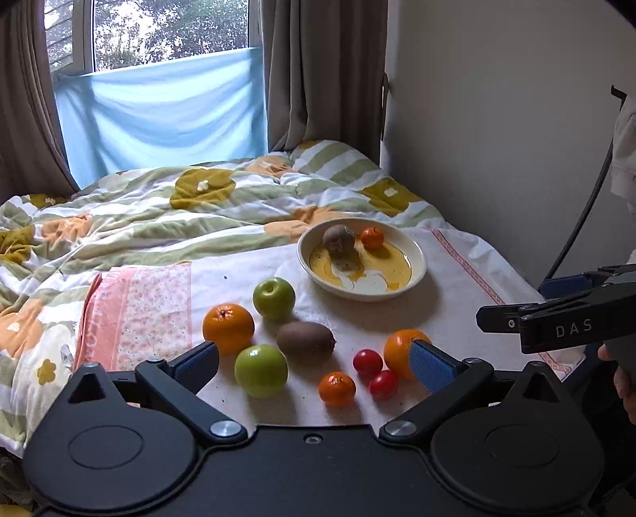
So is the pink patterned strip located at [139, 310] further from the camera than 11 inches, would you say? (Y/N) Y
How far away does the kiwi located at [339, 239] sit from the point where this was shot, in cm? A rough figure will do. Somewhere near 45 centimetres.
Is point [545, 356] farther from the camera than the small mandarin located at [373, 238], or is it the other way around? That would be the small mandarin located at [373, 238].
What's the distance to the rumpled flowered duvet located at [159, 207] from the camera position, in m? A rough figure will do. 0.94 metres from the camera.
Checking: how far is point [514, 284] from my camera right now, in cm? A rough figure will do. Close to 40 centimetres.
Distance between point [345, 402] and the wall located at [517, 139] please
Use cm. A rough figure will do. About 96 centimetres, straight-line.
